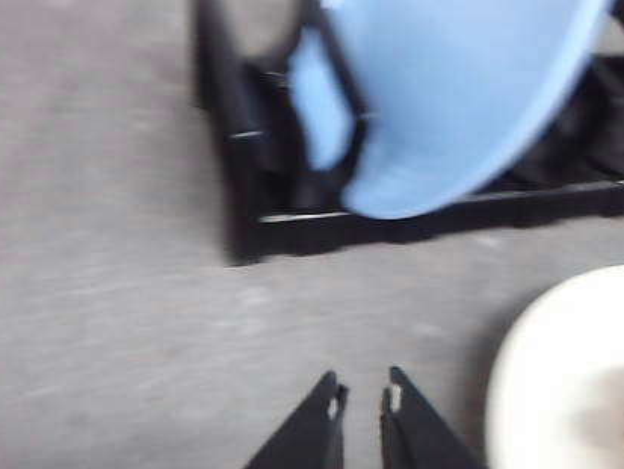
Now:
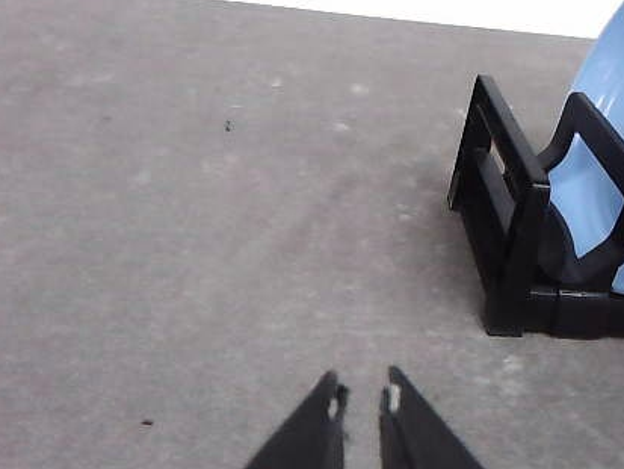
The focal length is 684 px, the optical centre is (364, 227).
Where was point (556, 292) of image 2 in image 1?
[291, 217]
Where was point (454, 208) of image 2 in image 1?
[198, 105]
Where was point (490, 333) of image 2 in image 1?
[231, 264]
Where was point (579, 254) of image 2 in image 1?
[314, 167]
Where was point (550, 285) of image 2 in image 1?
[284, 212]
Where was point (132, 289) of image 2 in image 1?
out of view
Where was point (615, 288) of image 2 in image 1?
[348, 208]
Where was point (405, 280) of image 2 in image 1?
[140, 213]
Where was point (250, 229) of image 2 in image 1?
out of view
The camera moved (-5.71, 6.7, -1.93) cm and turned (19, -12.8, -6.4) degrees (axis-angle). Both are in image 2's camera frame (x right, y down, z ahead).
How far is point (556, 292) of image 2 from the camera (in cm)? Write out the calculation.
Same point in image 1: (291, 217)
Lens distortion: small
With the camera's turn undone = (291, 217) rotated by (-19, 12.8, 6.4) degrees = (434, 452)
Parallax in y = 452 - 292 = 160 px
Pixels from centre = 452 - 227 = 225 px
Depth = (focal length * move down - pixels from centre * move ahead) / parallax = (684 * 6.7 - 225 * (-1.93)) / 160 = (4582.8 - (-434.25)) / 160 = 5017.05 / 160 = 31.4 cm
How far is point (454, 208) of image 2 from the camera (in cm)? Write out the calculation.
Same point in image 1: (198, 105)
Lens distortion: small
With the camera's turn undone = (198, 105) rotated by (-19, 12.8, 6.4) degrees = (357, 326)
Parallax in y = 326 - 208 = 118 px
Pixels from centre = 326 - 227 = 99 px
Depth = (focal length * move down - pixels from centre * move ahead) / parallax = (684 * 6.7 - 99 * (-1.93)) / 118 = (4582.8 - (-191.07)) / 118 = 4773.87 / 118 = 40.5 cm
